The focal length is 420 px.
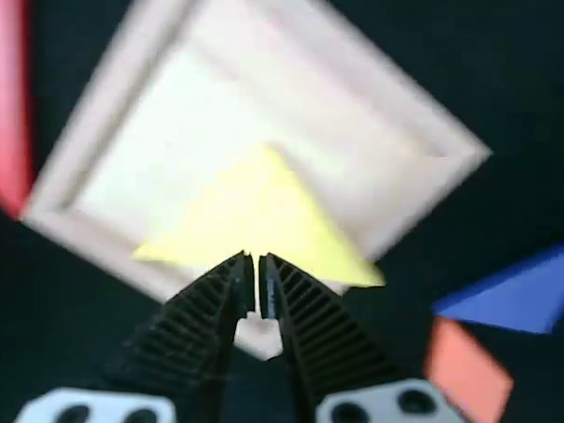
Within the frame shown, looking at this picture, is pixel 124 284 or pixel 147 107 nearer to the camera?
pixel 147 107

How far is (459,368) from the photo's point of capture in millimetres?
189

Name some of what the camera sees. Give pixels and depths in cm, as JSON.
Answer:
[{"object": "tray", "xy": [88, 133], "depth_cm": 16.3}]

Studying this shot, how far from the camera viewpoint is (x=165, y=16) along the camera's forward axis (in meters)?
0.15

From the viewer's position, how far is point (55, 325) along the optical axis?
0.20 m

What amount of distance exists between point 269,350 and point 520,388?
125 mm

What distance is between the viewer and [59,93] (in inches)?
6.30

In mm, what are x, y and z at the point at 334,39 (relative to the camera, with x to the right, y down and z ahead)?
(18, -59, 144)

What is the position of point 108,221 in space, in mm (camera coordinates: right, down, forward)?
(-72, 4, 177)

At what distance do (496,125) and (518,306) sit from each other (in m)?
0.08

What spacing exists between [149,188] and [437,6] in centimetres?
12.4

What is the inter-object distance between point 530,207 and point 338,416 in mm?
132

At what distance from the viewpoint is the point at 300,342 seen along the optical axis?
91mm

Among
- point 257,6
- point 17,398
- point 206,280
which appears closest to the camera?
point 206,280

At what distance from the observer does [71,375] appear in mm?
212

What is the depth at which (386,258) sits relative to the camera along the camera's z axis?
0.18 meters

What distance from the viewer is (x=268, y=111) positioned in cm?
15.7

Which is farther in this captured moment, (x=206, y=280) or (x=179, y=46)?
(x=179, y=46)
